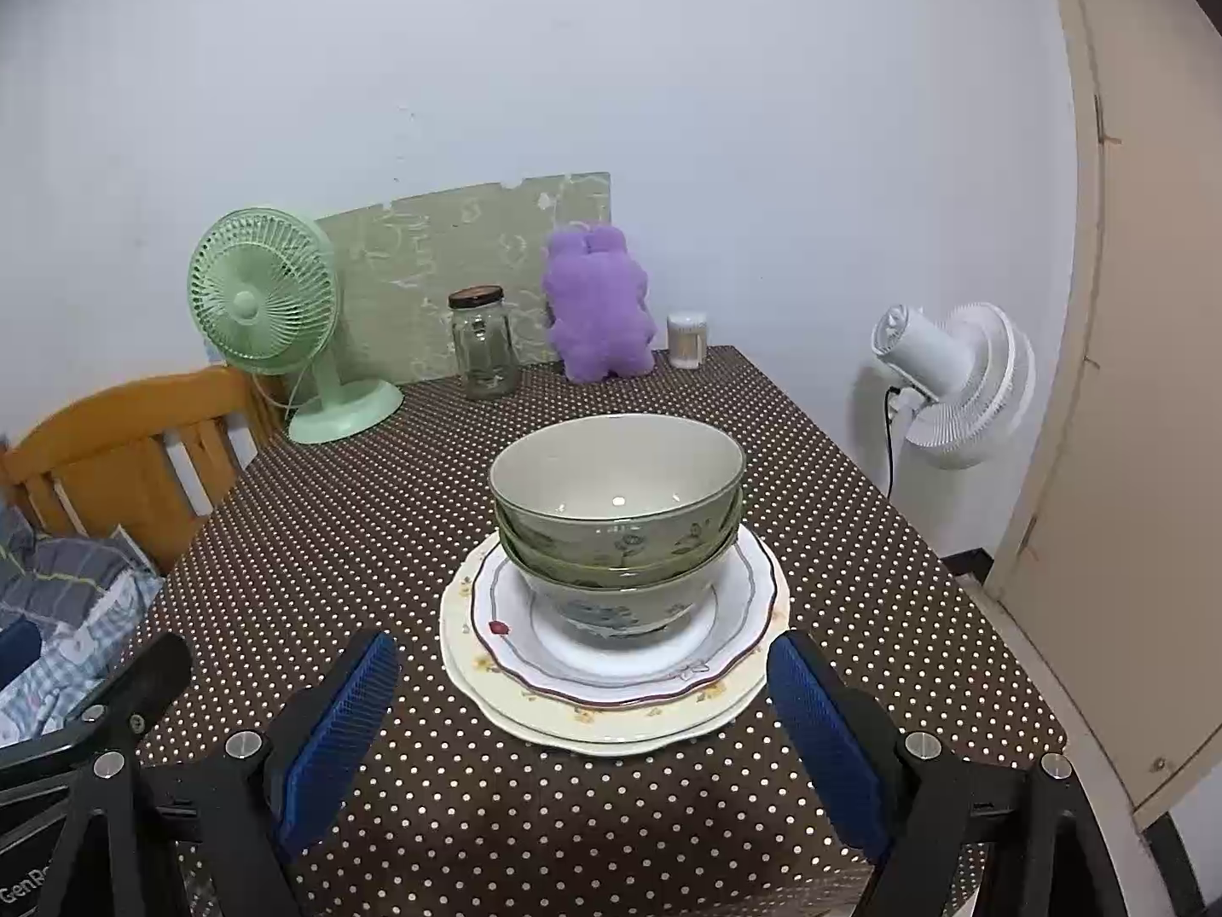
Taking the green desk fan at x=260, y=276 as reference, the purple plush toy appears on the right side in the photo.
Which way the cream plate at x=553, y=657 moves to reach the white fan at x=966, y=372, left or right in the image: right.
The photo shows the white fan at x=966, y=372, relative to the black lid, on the right.
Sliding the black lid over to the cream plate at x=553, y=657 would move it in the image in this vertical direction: down.
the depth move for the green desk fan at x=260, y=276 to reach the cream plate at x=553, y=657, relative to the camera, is closer
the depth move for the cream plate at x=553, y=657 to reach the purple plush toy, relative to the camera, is farther
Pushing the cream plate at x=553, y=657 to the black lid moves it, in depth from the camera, farther
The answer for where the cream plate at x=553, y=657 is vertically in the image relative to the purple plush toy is down.
